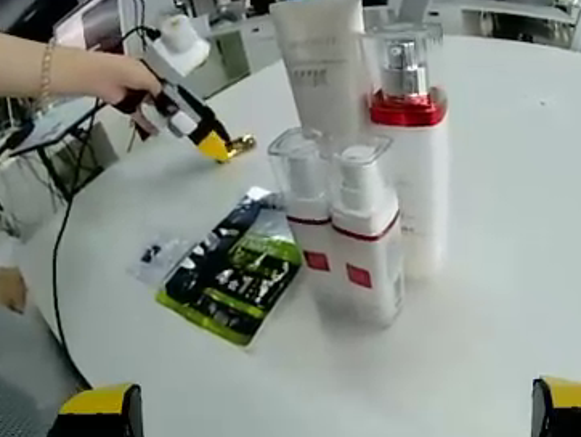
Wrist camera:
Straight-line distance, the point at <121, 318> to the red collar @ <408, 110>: 285 millimeters.
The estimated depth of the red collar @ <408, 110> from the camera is 152 millimeters.
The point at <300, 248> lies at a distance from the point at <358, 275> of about 38 millimeters.
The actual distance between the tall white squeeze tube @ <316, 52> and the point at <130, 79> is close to 303 millimeters.
